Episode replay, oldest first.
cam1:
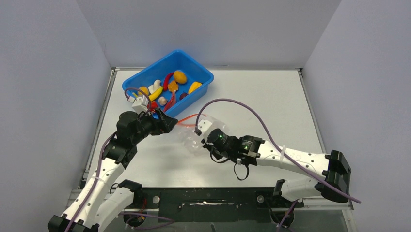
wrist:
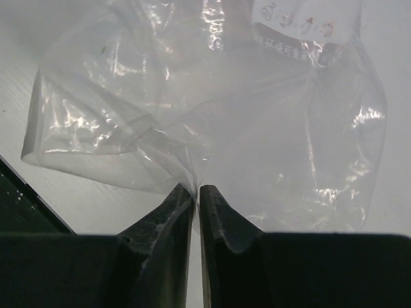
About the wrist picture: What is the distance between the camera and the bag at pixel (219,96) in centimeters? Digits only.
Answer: 27.4
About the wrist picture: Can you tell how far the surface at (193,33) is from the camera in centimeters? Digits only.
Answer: 26.6
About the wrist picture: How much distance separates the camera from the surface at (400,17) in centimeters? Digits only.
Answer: 30.5
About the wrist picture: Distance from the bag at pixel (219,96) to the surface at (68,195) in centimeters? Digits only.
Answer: 17.7
